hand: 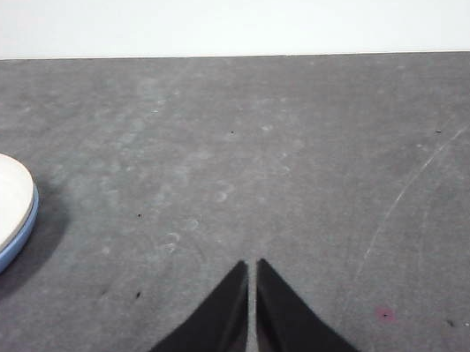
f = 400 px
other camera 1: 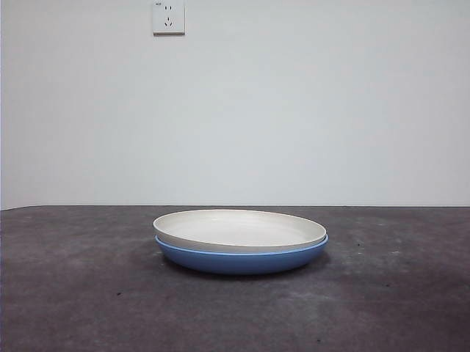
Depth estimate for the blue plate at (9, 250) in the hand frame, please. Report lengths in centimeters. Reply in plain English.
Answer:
Roughly 27.5 centimeters from the viewpoint.
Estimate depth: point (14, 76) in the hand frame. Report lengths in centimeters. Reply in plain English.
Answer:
Maybe 67.0 centimeters.
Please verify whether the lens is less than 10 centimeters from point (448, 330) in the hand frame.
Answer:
no
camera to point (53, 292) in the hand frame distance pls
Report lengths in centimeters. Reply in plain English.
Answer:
27.4 centimeters or so.
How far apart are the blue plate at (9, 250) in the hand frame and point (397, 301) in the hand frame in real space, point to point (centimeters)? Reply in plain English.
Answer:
Straight line: 25.7 centimeters.
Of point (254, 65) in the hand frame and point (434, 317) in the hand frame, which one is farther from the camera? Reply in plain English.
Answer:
Point (254, 65) in the hand frame is further.
